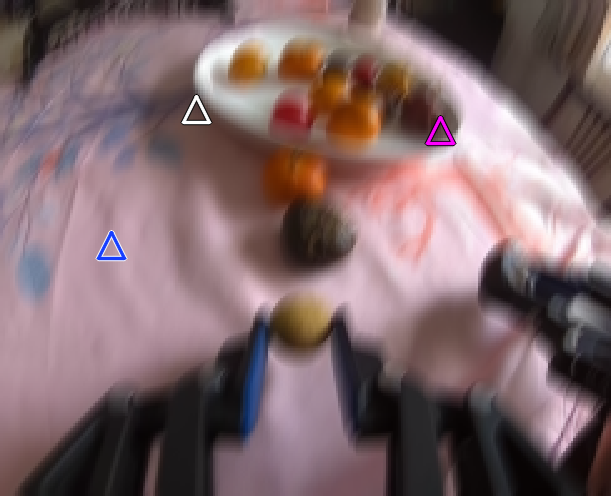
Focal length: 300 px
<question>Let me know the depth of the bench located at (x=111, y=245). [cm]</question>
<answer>15.2</answer>
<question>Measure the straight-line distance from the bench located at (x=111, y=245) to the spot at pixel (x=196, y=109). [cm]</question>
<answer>14.5</answer>
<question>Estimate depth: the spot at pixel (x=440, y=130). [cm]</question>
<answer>24.6</answer>
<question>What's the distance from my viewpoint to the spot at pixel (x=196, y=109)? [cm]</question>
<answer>23.2</answer>
